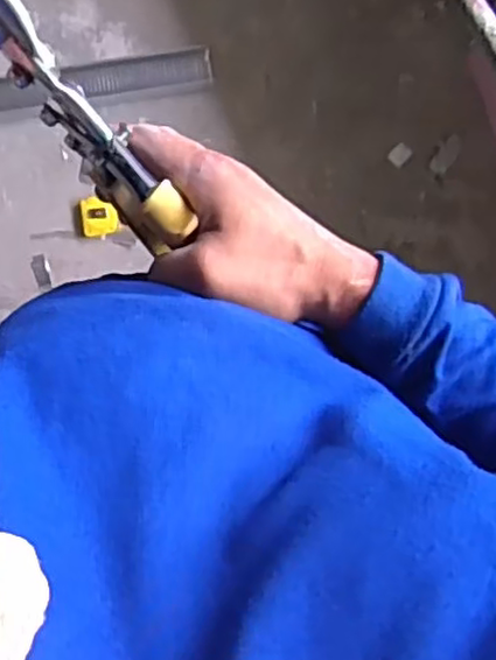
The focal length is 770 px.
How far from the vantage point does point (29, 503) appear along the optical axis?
0.860 feet

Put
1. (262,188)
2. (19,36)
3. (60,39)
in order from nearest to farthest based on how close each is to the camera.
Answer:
(19,36) < (262,188) < (60,39)

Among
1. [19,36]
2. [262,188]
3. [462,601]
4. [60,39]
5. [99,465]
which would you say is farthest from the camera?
[60,39]

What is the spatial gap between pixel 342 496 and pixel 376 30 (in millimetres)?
1251

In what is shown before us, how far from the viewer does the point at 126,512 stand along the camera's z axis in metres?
0.269

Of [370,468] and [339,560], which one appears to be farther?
[370,468]

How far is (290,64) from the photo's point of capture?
54.16 inches

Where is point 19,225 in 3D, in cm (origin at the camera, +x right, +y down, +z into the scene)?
(-41.4, -18.9, 134.1)

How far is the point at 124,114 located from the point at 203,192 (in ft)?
3.249

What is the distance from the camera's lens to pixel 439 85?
4.475 ft

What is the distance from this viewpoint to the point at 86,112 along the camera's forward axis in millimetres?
351

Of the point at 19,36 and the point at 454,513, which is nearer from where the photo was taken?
the point at 454,513

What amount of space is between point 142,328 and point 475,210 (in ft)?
3.844

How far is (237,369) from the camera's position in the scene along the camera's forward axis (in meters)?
0.324

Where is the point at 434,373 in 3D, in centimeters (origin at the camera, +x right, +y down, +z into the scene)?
(8.7, 2.1, 38.6)

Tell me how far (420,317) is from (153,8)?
111.1 centimetres

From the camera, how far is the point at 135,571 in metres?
0.251

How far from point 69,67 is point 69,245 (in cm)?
31.2

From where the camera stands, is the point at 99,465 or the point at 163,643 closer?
the point at 163,643

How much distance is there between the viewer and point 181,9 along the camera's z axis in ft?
4.503

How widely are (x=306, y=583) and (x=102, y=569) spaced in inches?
2.71

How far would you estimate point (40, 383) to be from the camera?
12.70 inches

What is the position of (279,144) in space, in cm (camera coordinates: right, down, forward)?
(5.0, -33.5, 141.1)
